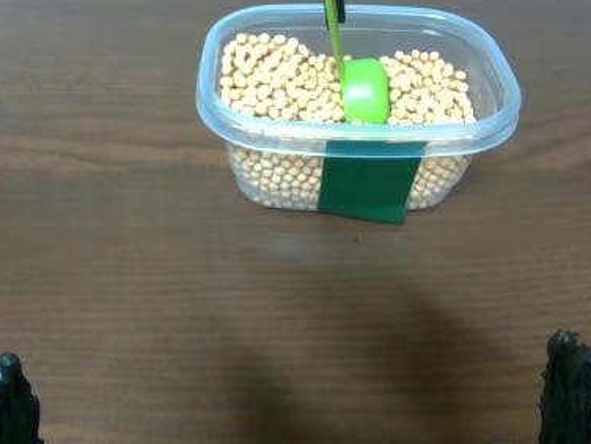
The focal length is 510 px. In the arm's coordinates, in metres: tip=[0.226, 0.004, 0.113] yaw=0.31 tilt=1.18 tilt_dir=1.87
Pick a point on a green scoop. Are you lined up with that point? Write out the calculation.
Green scoop: at (363, 90)
Where the gripper would land if it went straight down: below the image
Gap right in the image ≈ 0.048 m
Gap up in the image ≈ 0.203 m
Image right, in the arm's axes = (cos(yaw), sin(yaw)) = (cos(0.31), sin(0.31)) = (0.952, 0.305)
Image up, in the arm's axes = (-sin(yaw), cos(yaw)) = (-0.305, 0.952)
Move = gap right · image right + gap up · image up = 0.048 · (0.952, 0.305) + 0.203 · (-0.305, 0.952) = (-0.016, 0.208) m
Goal = tip + move = (0.226, 0.004) + (-0.016, 0.208) = (0.210, 0.212) m
Distance to move = √((-0.016)² + 0.208²) = 0.209 m
Lined up (within 0.02 m)? 0.209 ≥ 0.02, so no
